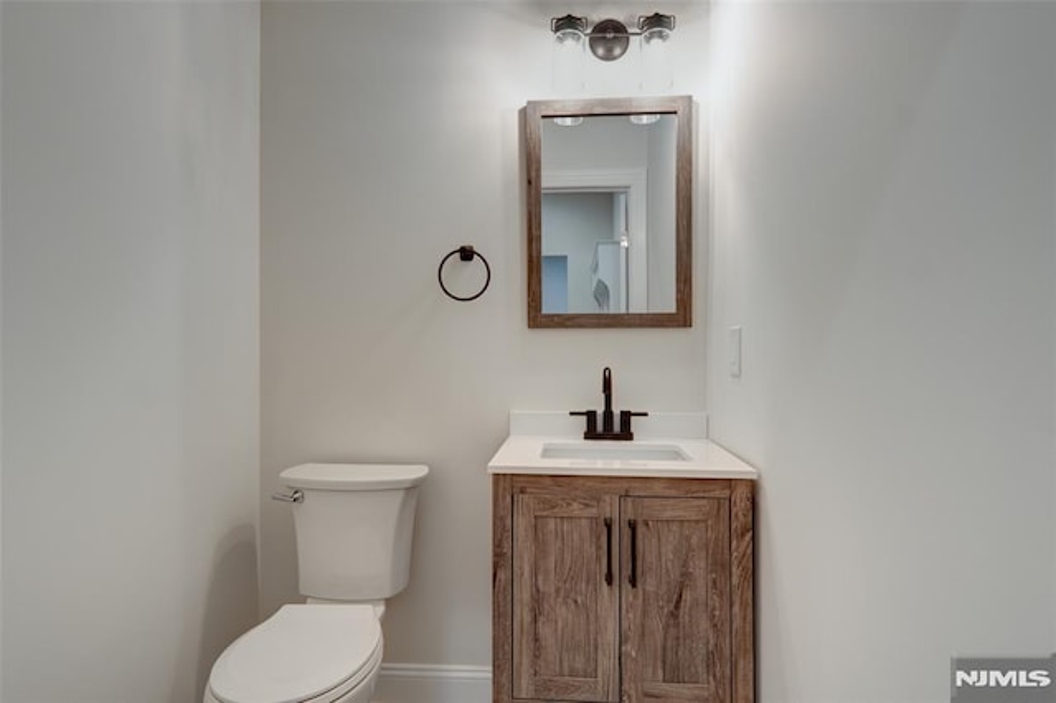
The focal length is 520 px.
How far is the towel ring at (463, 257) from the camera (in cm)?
186.8
